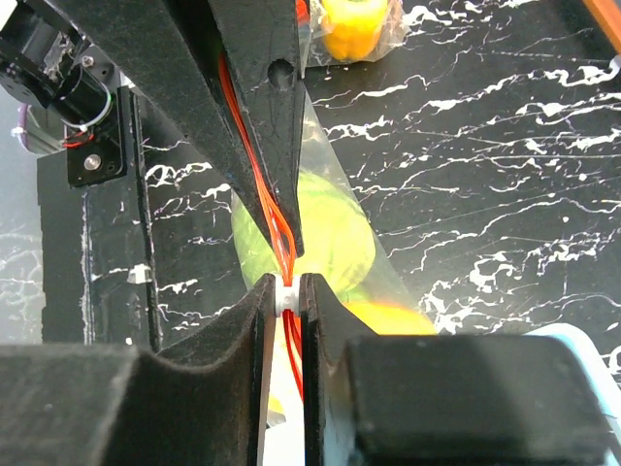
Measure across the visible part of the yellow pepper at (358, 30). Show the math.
Physical size ~ 5.7 cm
Opposite edges: (324, 30), (380, 30)
Apparent size = 380 - 324 = 56 px
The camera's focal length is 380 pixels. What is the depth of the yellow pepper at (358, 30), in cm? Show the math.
Depth = focal length * physical size / apparent size = 380 * 5.7 / 56 = 38.7 cm
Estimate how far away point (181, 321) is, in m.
0.383
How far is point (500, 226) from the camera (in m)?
0.368
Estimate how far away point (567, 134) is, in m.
0.385
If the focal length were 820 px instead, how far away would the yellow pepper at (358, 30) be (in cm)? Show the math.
Depth = focal length * physical size / apparent size = 820 * 5.7 / 56 = 83.5 cm
